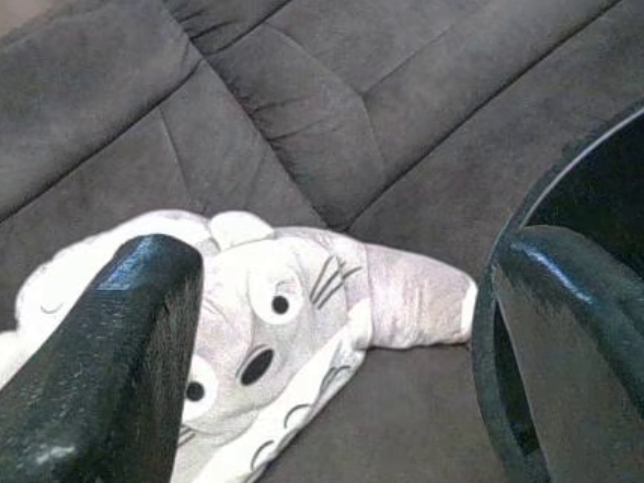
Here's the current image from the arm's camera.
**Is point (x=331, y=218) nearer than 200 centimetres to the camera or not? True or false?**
true

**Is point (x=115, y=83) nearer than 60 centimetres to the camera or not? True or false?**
false

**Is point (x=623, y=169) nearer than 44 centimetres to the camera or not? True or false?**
true

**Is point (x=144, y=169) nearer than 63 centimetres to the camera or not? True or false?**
false

